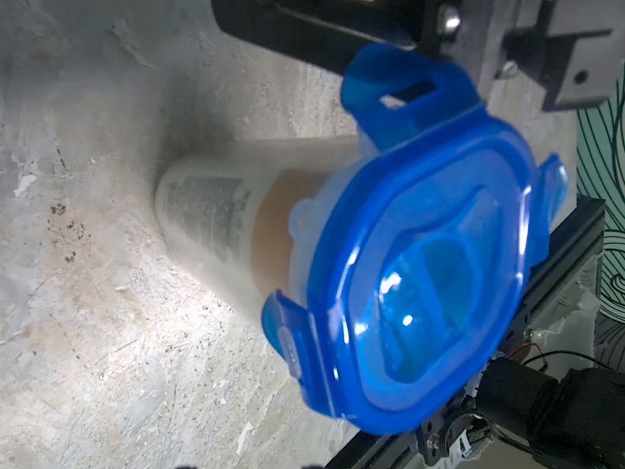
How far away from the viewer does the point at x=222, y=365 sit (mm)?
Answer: about 250 millimeters
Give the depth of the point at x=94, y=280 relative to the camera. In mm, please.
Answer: about 190 millimeters
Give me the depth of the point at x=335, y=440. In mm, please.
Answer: about 336 millimeters
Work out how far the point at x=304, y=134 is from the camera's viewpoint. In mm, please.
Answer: about 262 millimeters
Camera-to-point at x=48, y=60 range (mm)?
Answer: about 164 millimeters
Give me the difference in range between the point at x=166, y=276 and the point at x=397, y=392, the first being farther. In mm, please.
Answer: about 98 millimeters
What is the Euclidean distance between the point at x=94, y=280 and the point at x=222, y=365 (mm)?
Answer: about 99 millimeters
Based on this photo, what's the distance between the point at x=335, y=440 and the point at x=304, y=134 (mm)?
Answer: about 234 millimeters
